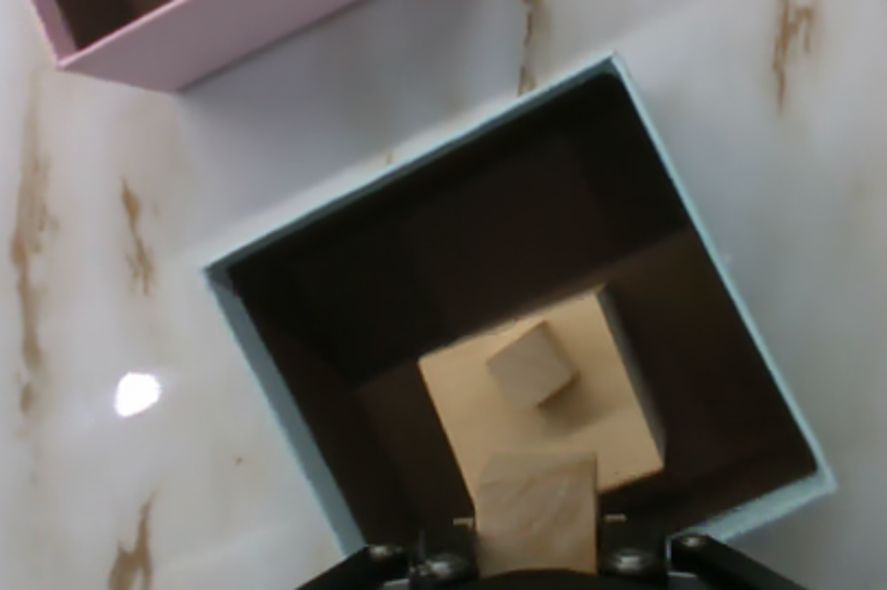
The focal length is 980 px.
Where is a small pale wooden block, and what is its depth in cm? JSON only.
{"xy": [532, 369], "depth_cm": 28.7}
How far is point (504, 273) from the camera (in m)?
0.360
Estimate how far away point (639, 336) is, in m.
0.356
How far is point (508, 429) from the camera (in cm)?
29.8
